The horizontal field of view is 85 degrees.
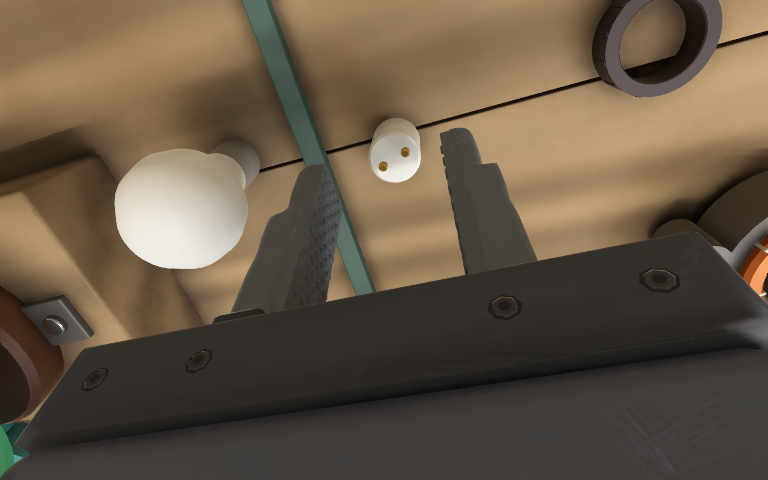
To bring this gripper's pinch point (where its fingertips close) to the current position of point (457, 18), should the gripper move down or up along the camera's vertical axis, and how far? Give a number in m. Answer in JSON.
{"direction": "up", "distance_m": 0.066}

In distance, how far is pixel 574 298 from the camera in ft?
0.193

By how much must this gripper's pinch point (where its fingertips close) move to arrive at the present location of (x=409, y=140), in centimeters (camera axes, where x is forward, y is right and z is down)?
(1.8, 0.9, -1.6)

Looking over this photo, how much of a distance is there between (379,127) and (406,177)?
0.092ft

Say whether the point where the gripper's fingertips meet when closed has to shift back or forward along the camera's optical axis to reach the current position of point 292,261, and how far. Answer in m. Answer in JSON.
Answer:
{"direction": "back", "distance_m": 0.045}

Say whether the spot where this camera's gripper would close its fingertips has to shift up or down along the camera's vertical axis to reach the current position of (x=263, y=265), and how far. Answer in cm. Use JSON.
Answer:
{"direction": "down", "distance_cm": 3.2}

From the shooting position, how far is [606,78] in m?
0.173

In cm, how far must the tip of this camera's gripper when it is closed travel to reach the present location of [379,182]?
5.5

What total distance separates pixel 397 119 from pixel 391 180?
30mm

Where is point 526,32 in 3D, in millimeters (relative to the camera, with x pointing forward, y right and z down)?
(173, 59, -85)

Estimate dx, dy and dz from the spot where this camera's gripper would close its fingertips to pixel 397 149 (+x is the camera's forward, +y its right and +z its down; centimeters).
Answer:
(2.0, 0.4, -1.2)

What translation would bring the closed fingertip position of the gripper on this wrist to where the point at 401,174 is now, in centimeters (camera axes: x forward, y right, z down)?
(2.5, 0.6, -0.3)

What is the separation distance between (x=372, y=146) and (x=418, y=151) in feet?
0.063

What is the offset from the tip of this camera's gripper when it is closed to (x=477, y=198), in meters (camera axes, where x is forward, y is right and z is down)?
(-0.048, 0.022, 0.015)

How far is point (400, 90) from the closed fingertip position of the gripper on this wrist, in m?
0.053

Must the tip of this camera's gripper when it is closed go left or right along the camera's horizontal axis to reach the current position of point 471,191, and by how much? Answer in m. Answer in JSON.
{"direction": "right", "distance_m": 0.021}

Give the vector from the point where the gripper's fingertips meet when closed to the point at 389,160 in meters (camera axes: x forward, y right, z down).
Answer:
(0.022, 0.001, -0.008)

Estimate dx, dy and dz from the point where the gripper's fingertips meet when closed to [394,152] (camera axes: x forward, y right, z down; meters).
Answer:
(0.020, 0.003, -0.011)

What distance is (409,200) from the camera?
0.213 m

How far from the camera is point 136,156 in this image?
21.0cm
